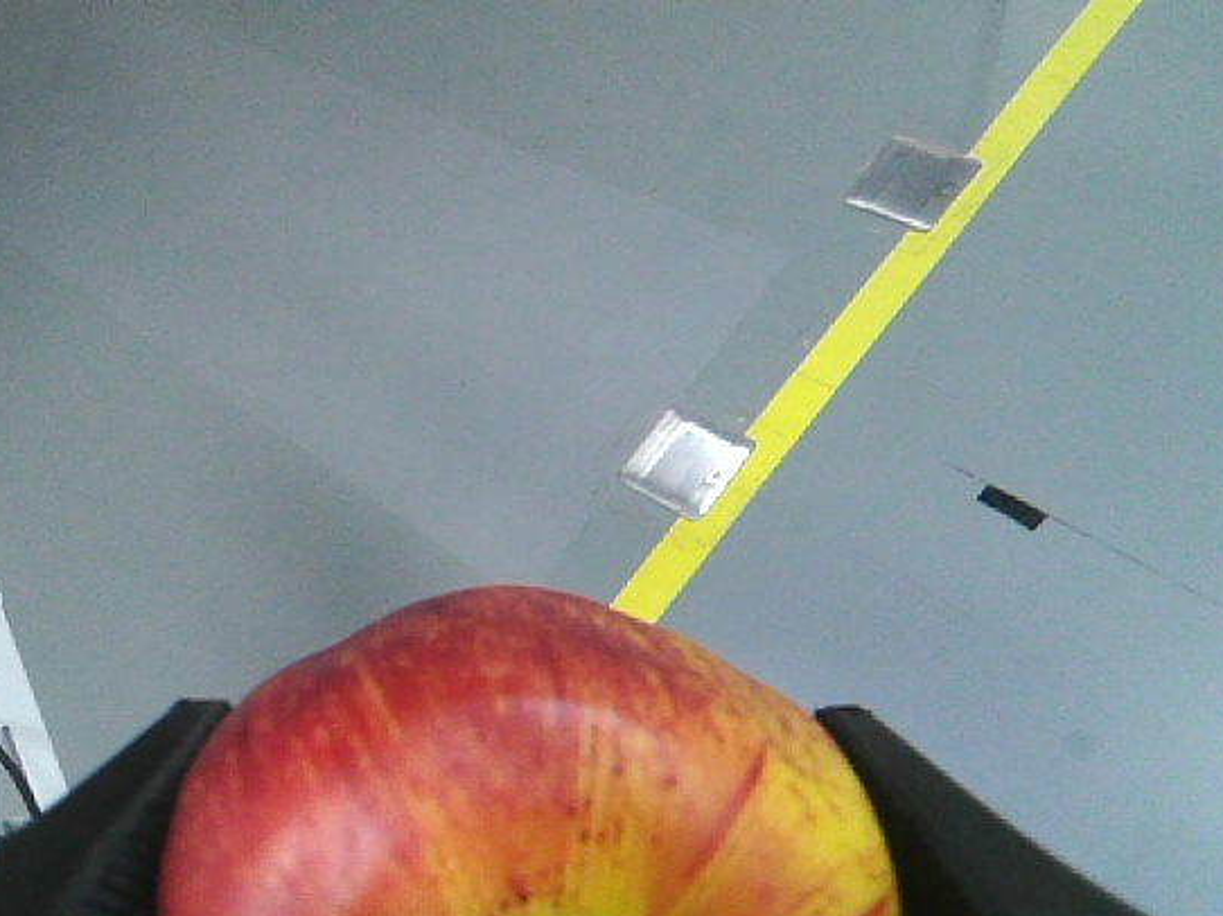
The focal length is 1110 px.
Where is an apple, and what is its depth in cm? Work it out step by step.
Position in the image: (513, 840)
Edge pixels: (170, 834), (881, 834)
Size in pixels = 881 - 170 = 711 px
Actual size ≈ 6.3 cm
Depth = focal length × actual size / size in pixels = 1110 × 6.3 / 711 = 9.8 cm
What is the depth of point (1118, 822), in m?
0.97
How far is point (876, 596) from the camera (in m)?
1.13
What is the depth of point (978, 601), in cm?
109.7
